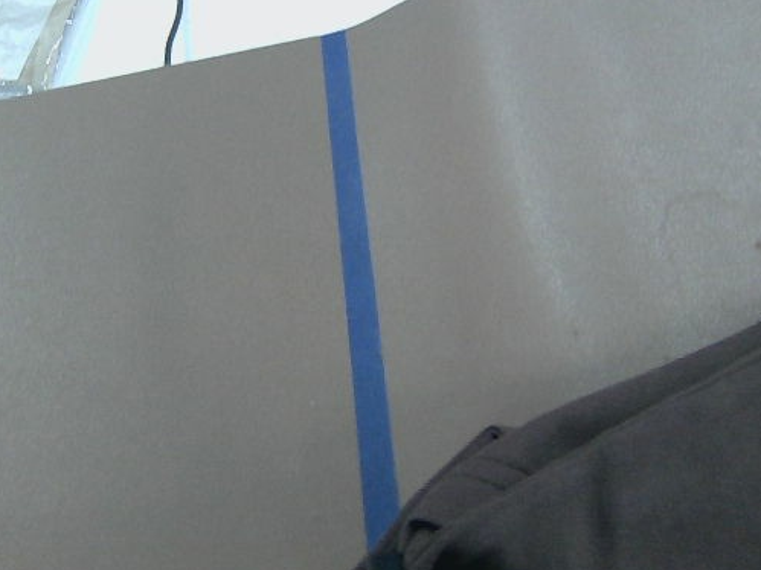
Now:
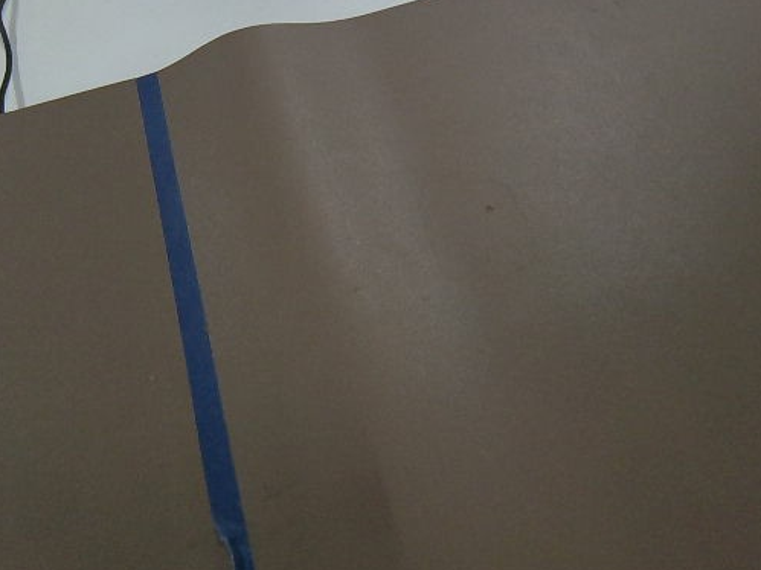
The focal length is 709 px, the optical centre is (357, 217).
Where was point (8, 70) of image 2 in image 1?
[178, 17]
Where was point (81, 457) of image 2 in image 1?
[224, 486]
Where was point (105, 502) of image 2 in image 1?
[248, 547]
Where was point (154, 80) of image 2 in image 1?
[342, 39]
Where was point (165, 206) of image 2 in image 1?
[343, 193]
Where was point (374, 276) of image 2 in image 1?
[599, 316]
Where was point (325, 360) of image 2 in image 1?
[529, 417]
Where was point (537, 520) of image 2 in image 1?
out of view
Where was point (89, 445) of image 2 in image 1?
[234, 473]
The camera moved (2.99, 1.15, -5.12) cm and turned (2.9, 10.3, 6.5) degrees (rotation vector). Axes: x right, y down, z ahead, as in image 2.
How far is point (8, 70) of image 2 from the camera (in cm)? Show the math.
Same point in image 1: (178, 17)
Lens distortion: small
With the camera's turn undone = (178, 17) rotated by (-2.9, -10.3, -6.5) degrees = (17, 73)
Shift in x = 17 - 8 = 9 px, too small to triangulate
Depth by eye ~ 47.4 cm
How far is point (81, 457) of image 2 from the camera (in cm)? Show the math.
Same point in image 1: (224, 486)
Lens distortion: small
With the camera's turn undone = (224, 486) rotated by (-2.9, -10.3, -6.5) degrees = (118, 564)
Shift in y = 564 - 457 = 107 px
Pixels from centre = 564 - 217 = 347 px
Depth = (focal length * move down - pixels from centre * move ahead) / shift = (709 * 1.15 - 347 * (-5.12)) / 107 = (815.35 - (-1776.64)) / 107 = 2591.99 / 107 = 24.2 cm
